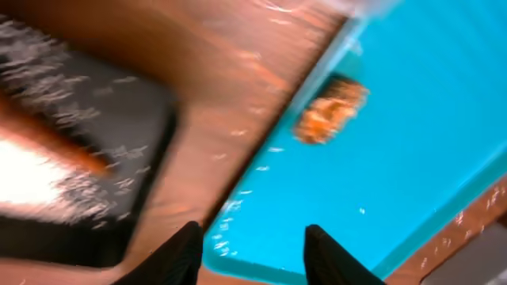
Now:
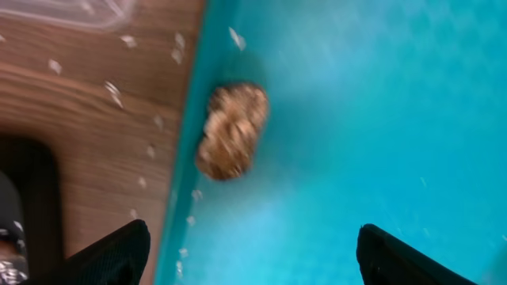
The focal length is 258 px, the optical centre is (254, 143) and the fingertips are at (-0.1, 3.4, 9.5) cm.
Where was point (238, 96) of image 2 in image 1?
[351, 88]
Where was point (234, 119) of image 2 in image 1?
[341, 103]
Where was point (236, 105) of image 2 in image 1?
[347, 95]
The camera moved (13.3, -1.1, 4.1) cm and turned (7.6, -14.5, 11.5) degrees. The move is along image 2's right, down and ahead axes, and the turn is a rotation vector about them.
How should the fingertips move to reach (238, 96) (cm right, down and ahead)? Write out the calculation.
Same point in image 1: (351, 88)
Lens distortion: small
Without the rotation = (351, 88) rotated by (-7.6, 14.5, -11.5) degrees = (419, 91)
Disparity in x = 419 − 238 = 181 px
Pixels from centre = 419 − 254 = 165 px
Depth = (focal length × move right − pixels from centre × move ahead) ÷ disparity = (258 × 13.3 − 165 × 4.1) ÷ 181 = (3431.4 − 676.5) ÷ 181 = 2754.9 ÷ 181 = 15.2 cm
Right of the camera = (x − centre x) × depth ÷ focal length = (238 − 254) × 15.2 ÷ 258 = -0.9 cm
Down from the camera = (y − centre y) × depth ÷ focal length = (96 − 143) × 15.2 ÷ 258 = -2.8 cm
Offset = (right, down, depth) − fingertips = (-0.9, -2.8, 15.2) − (-0.1, 3.4, 9.5) = (-0.8, -6.2, 5.7) cm
Would the fingertips close on that exact spot? no
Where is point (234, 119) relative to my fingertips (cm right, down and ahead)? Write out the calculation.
Same point in image 1: (341, 103)
Lens distortion: small
Without the rotation = (341, 103) rotated by (-7.6, 14.5, -11.5) degrees = (412, 109)
Disparity in x = 412 − 234 = 178 px
Pixels from centre = 412 − 254 = 158 px
Depth = (focal length × move right − pixels from centre × move ahead) ÷ disparity = (258 × 13.3 − 158 × 4.1) ÷ 178 = (3431.4 − 647.8) ÷ 178 = 2783.6 ÷ 178 = 15.6 cm
Right of the camera = (x − centre x) × depth ÷ focal length = (234 − 254) × 15.6 ÷ 258 = -1.2 cm
Down from the camera = (y − centre y) × depth ÷ focal length = (119 − 143) × 15.6 ÷ 258 = -1.5 cm
Offset = (right, down, depth) − fingertips = (-1.2, -1.5, 15.6) − (-0.1, 3.4, 9.5) = (-1.1, -4.9, 6.1) cm
Would the fingertips close on that exact spot? no
